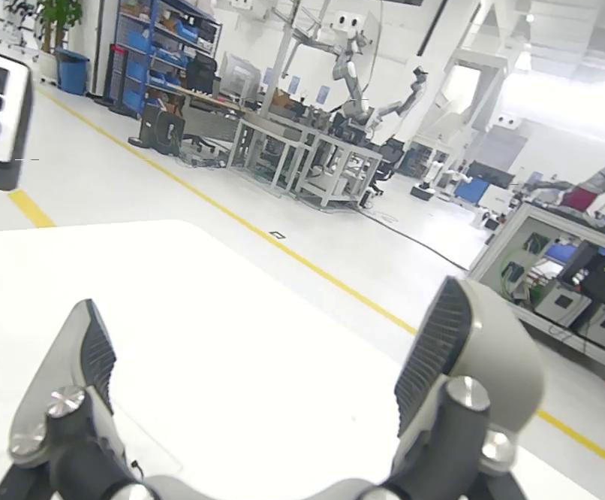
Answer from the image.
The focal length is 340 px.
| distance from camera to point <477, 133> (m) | 6.1 |
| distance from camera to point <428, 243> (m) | 4.7 |
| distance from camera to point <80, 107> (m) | 4.2 |
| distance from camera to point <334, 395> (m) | 0.4 |
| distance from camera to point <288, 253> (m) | 2.6 |
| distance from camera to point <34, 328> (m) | 0.3 |
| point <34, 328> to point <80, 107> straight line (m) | 5.0 |
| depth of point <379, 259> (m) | 3.4 |
